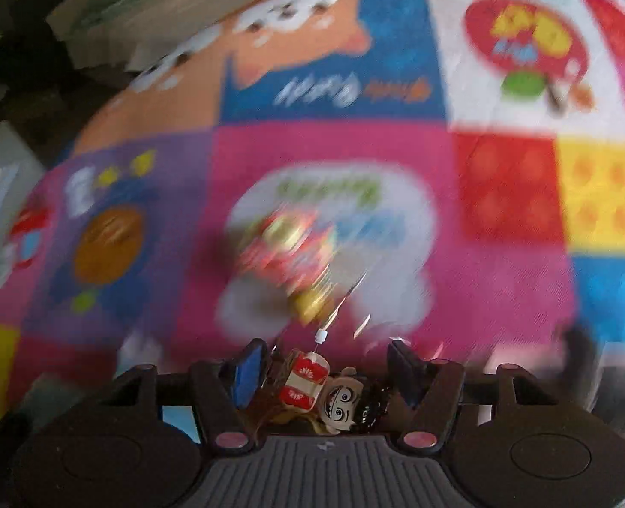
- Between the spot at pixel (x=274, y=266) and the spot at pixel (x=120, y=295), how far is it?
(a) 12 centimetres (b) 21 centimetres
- a
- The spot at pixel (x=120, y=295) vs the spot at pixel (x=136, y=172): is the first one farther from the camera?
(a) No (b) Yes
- a
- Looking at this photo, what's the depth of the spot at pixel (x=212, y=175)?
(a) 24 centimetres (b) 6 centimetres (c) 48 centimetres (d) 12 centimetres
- a
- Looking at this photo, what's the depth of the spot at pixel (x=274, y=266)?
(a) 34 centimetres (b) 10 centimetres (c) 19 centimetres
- c
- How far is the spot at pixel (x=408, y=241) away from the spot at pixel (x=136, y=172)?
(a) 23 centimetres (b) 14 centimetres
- a
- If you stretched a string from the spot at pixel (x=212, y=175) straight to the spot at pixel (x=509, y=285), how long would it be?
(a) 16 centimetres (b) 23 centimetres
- b
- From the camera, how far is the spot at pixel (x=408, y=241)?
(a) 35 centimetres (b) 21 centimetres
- b
